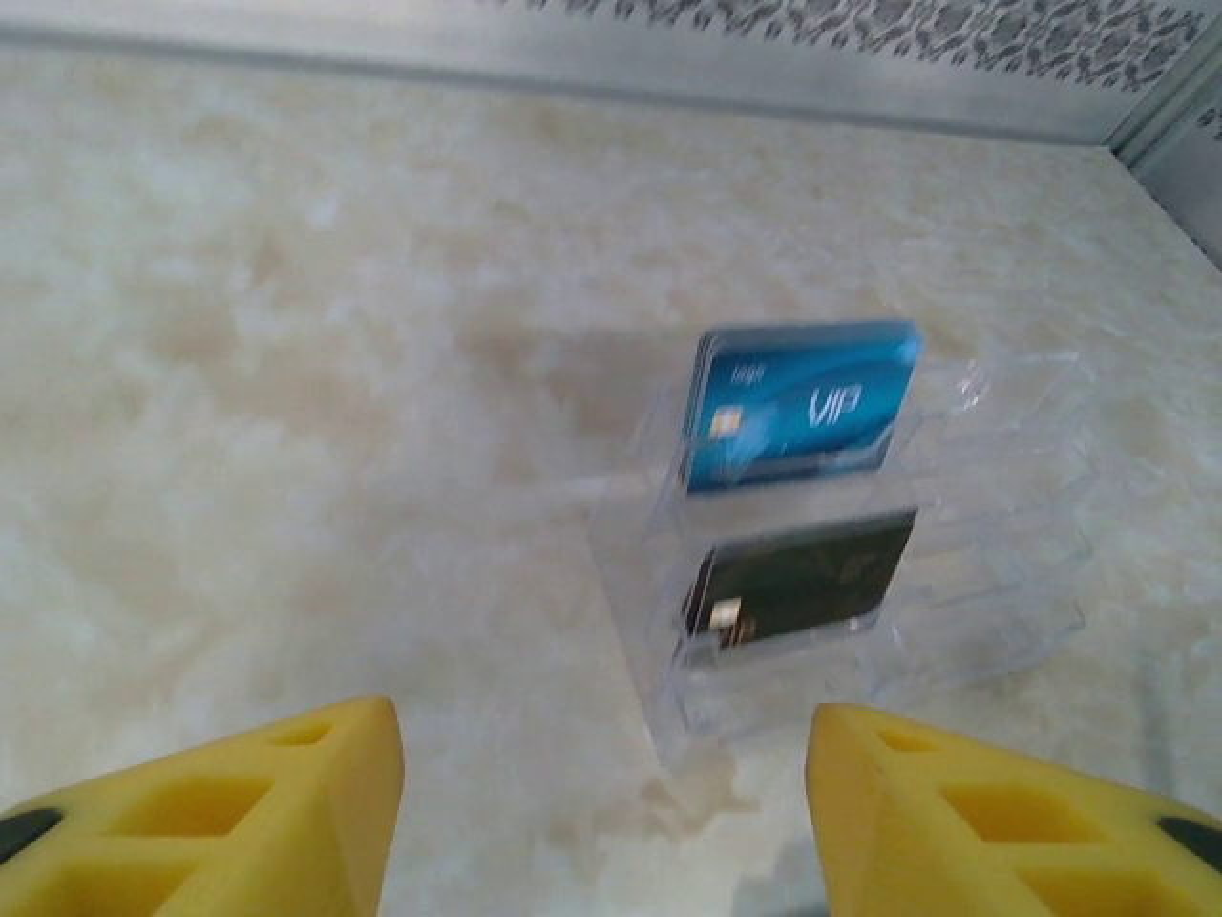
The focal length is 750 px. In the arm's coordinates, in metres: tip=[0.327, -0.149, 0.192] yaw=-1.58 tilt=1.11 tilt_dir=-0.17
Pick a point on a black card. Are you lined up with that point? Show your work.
Black card: at (802, 575)
Going straight down, the gripper lands at: (431, 898)
Offset right in the picture ≈ 0.107 m
Offset up in the picture ≈ 0.096 m
Picture right, in the arm's axes = (cos(yaw), sin(yaw)) = (cos(-1.58), sin(-1.58)) = (-0.009, -1.000)
Picture up, in the arm's axes = (-sin(yaw), cos(yaw)) = (1.000, -0.009)
Move = offset right · picture right + offset up · picture up = 0.107 · (-0.009, -1.000) + 0.096 · (1.000, -0.009) = (0.095, -0.108) m
New position = tip + move = (0.327, -0.149) + (0.095, -0.108) = (0.422, -0.257) m
Distance to move = √(0.095² + (-0.108)²) = 0.144 m
Lined up (within 0.02 m)? 0.144 ≥ 0.02, so no
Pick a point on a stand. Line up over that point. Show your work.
Stand: at (993, 575)
Going straight down, the gripper lands at: (431, 898)
Offset right in the picture ≈ 0.252 m
Offset up in the picture ≈ 0.145 m
Picture right, in the arm's axes = (cos(yaw), sin(yaw)) = (cos(-1.58), sin(-1.58)) = (-0.009, -1.000)
Picture up, in the arm's axes = (-sin(yaw), cos(yaw)) = (1.000, -0.009)
Move = offset right · picture right + offset up · picture up = 0.252 · (-0.009, -1.000) + 0.145 · (1.000, -0.009) = (0.143, -0.253) m
New position = tip + move = (0.327, -0.149) + (0.143, -0.253) = (0.470, -0.402) m
Distance to move = √(0.143² + (-0.253)²) = 0.291 m
Lined up before moving (within 0.02 m)? 0.291 ≥ 0.02, so no
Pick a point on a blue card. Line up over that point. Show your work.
Blue card: at (802, 405)
Going straight down, the gripper lands at: (431, 898)
Offset right in the picture ≈ 0.094 m
Offset up in the picture ≈ 0.140 m
Picture right, in the arm's axes = (cos(yaw), sin(yaw)) = (cos(-1.58), sin(-1.58)) = (-0.009, -1.000)
Picture up, in the arm's axes = (-sin(yaw), cos(yaw)) = (1.000, -0.009)
Move = offset right · picture right + offset up · picture up = 0.094 · (-0.009, -1.000) + 0.140 · (1.000, -0.009) = (0.139, -0.095) m
New position = tip + move = (0.327, -0.149) + (0.139, -0.095) = (0.466, -0.244) m
Distance to move = √(0.139² + (-0.095)²) = 0.168 m
Lined up before moving (within 0.02 m)? 0.168 ≥ 0.02, so no
